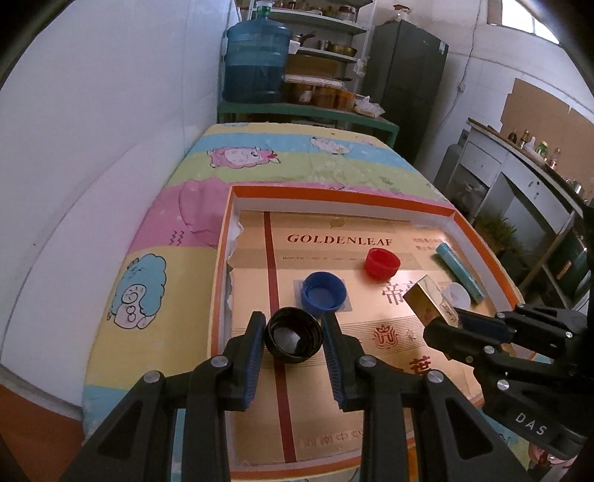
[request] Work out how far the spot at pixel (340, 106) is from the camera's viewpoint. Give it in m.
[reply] I'd say 0.850 m.
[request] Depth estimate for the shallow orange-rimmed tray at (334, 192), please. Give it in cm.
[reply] Approximately 22.9 cm.
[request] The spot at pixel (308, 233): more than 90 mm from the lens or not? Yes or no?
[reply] Yes
